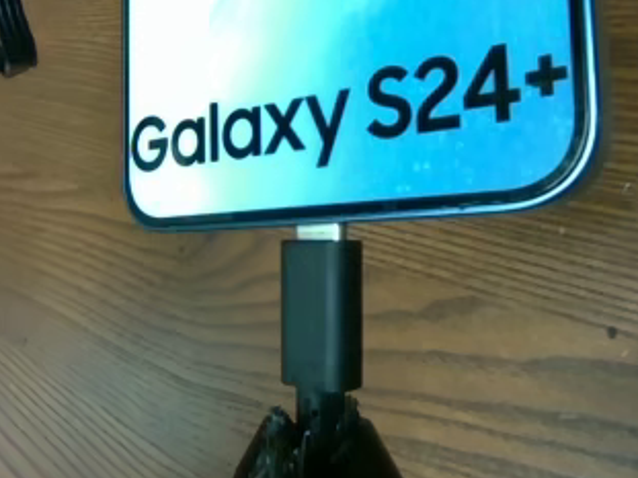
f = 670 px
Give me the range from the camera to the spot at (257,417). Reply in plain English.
The spot at (257,417) sits 30.4 centimetres from the camera.

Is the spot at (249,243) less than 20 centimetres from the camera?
no

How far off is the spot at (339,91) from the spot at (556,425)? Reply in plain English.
The distance from the spot at (556,425) to the spot at (339,91) is 16.7 centimetres.

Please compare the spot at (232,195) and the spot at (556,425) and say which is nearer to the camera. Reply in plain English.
Of the spot at (232,195) and the spot at (556,425), nearest the camera position is the spot at (232,195).

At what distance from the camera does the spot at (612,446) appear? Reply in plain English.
Seen from the camera, the spot at (612,446) lies at a depth of 20.1 centimetres.

